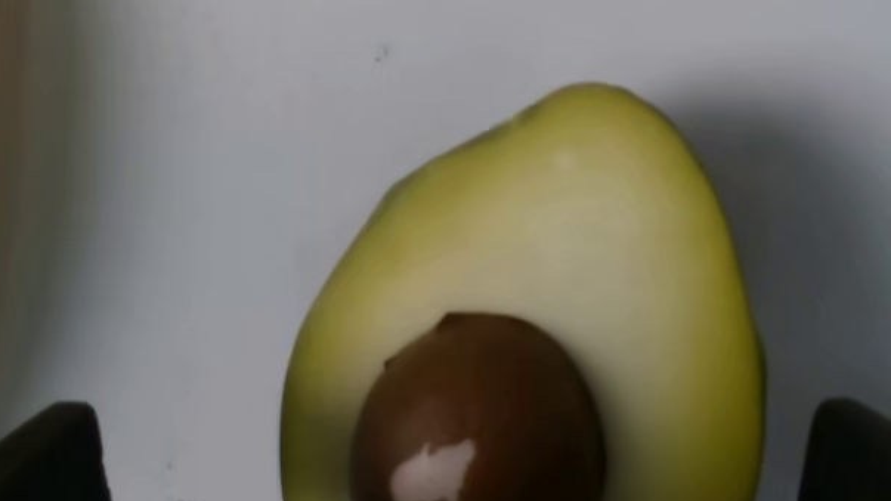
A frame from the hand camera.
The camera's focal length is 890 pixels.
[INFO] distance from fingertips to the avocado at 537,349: 0.022 m
